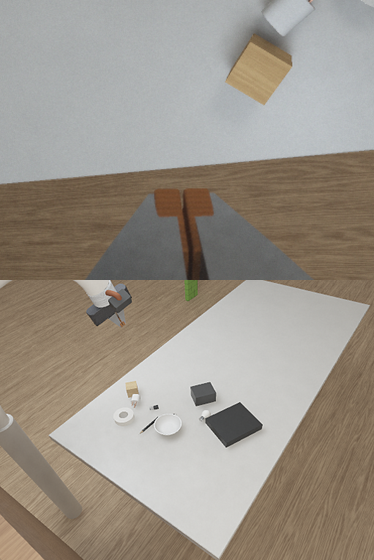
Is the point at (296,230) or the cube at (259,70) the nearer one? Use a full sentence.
The nearer to the camera, of the point at (296,230) and the cube at (259,70), is the cube at (259,70).
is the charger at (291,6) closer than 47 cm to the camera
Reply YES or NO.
YES
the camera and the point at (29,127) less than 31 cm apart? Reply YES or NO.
NO
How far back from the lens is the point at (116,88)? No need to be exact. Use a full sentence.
The z-distance from the camera to the point at (116,88) is 43 cm.
